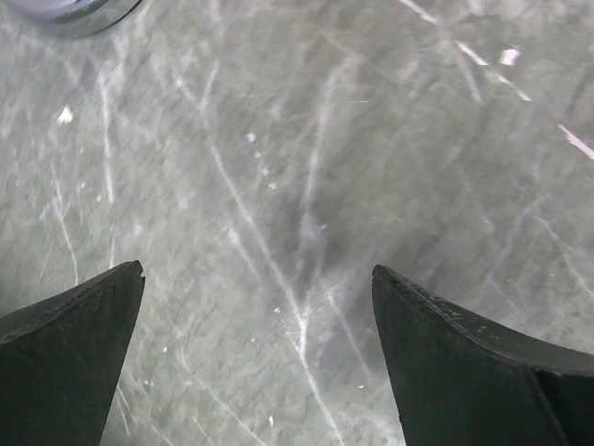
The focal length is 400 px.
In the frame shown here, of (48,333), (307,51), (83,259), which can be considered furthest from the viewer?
(83,259)

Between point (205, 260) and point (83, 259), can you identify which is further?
point (83, 259)

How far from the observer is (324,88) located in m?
0.209

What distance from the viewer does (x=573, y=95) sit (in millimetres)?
179

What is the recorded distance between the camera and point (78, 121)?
25.4cm

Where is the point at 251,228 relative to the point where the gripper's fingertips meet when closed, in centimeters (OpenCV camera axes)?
(-1.0, -1.6, 7.3)

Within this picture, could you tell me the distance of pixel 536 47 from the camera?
0.182m

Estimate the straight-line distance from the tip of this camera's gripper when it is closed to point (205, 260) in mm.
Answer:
90

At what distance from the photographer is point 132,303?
0.449ft

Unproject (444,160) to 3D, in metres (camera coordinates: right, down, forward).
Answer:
(0.069, -0.030, 0.194)

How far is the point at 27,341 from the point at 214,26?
0.201 meters

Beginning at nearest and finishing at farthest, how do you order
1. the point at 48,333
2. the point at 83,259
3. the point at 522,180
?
the point at 48,333
the point at 522,180
the point at 83,259

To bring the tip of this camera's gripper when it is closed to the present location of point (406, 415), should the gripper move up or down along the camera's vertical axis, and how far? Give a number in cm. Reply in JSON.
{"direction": "down", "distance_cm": 3.6}

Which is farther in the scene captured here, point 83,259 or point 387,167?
point 83,259

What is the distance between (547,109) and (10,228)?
1.092ft

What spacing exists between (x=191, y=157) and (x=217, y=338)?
0.106 meters

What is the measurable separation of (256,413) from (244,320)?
2.08 inches

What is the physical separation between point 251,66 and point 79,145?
12.8 cm

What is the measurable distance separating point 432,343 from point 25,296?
0.286 m

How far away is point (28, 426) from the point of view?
7.7 cm

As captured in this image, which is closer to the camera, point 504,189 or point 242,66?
point 504,189

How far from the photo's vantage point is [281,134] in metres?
0.216

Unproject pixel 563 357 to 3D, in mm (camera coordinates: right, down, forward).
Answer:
(46, 23, 71)

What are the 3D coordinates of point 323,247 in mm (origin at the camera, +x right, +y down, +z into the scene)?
(13, 13, 211)

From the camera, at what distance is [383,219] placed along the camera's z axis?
202 millimetres

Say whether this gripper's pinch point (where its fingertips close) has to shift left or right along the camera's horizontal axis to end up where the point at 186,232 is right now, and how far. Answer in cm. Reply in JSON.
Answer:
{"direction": "left", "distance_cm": 5.0}

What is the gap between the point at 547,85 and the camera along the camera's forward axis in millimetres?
181
